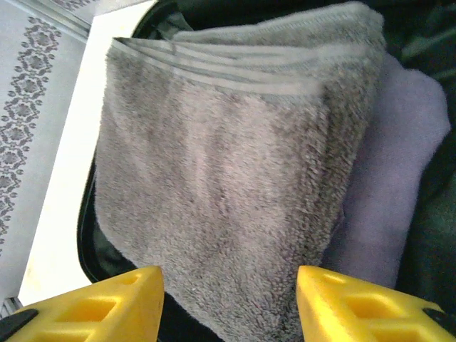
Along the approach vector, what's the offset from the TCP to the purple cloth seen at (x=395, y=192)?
70 mm.
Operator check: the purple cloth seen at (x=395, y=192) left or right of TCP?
Right.
